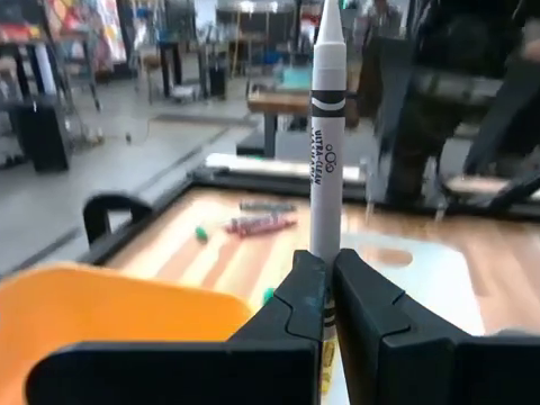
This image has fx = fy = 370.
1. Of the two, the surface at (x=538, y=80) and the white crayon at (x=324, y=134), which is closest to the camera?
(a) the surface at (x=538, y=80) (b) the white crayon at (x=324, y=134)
b
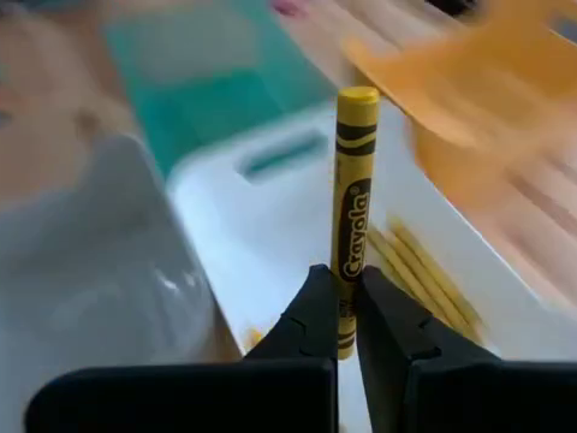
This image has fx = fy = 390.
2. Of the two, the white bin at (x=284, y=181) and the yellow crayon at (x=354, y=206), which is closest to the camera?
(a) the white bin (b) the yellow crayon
b
